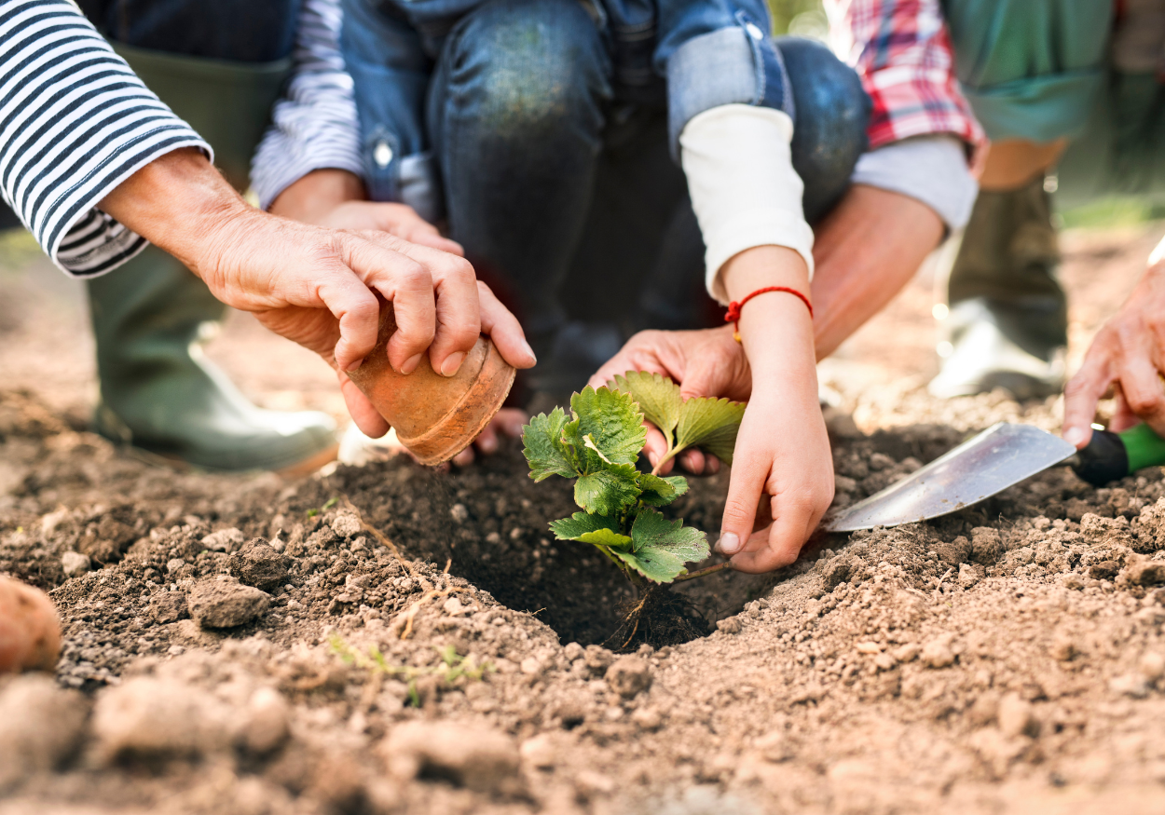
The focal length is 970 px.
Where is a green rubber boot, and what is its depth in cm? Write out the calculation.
Position in the image: (182, 306)
Edge pixels: (192, 59), (192, 464)
Size in pixels = 464 − 59 = 405 px
Actual size ≈ 35.0 cm
Depth = focal length × actual size / size in pixels = 970 × 35.0 / 405 = 83.8 cm
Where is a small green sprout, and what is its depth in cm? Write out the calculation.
Position in the image: (618, 474)
Edge pixels: (624, 376), (634, 578)
Size in pixels = √((634 − 624)² + (578 − 376)²) = 202 px
Actual size ≈ 10.8 cm
Depth = focal length × actual size / size in pixels = 970 × 10.8 / 202 = 51.9 cm
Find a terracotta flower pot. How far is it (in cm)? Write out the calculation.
Position in the image: (434, 395)
Edge pixels: (349, 375), (499, 408)
Size in pixels = √((499 − 349)² + (408 − 375)²) = 154 px
Actual size ≈ 8.3 cm
Depth = focal length × actual size / size in pixels = 970 × 8.3 / 154 = 52.3 cm
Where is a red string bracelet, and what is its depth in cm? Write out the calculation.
Position in the image: (760, 292)
Edge pixels: (725, 316), (804, 294)
Size in pixels = √((804 − 725)² + (316 − 294)²) = 82 px
Actual size ≈ 4.8 cm
Depth = focal length × actual size / size in pixels = 970 × 4.8 / 82 = 56.8 cm
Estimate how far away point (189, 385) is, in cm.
85.3
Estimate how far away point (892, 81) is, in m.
0.712
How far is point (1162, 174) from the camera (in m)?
0.941
